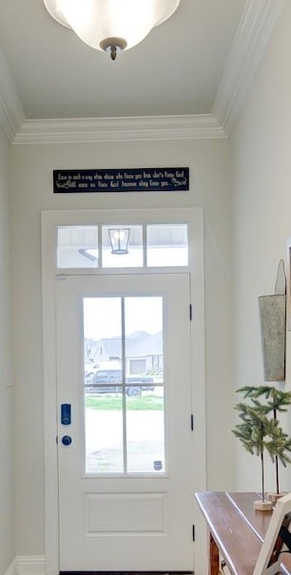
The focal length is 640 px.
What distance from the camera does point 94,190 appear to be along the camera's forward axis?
397cm

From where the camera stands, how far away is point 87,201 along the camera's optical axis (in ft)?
13.0

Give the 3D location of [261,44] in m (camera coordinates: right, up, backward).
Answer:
(0.50, 1.04, -2.95)

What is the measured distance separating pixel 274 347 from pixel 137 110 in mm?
1898

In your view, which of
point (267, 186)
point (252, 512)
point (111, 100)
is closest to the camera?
point (252, 512)

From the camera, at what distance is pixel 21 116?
3.81 metres

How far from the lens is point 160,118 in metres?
3.97

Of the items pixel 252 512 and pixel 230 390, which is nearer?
pixel 252 512

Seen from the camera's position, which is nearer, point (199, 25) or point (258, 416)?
point (258, 416)

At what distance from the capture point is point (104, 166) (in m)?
4.00

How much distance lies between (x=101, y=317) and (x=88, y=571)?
5.02ft

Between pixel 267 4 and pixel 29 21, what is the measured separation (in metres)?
1.00

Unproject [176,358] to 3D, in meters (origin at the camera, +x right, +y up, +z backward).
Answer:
(0.18, -0.43, -3.85)

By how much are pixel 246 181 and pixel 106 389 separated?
142cm

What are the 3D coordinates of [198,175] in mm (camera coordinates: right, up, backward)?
(313, 668, -4012)

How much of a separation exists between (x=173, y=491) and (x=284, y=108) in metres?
2.26

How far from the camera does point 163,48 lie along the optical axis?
3.18 m

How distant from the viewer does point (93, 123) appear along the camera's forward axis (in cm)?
396

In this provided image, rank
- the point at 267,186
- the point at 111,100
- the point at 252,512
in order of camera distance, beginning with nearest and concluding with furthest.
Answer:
the point at 252,512 < the point at 267,186 < the point at 111,100

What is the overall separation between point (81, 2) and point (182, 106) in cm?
218

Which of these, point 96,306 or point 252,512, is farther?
point 96,306

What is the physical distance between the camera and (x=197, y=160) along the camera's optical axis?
4029 mm

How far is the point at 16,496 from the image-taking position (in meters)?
3.72
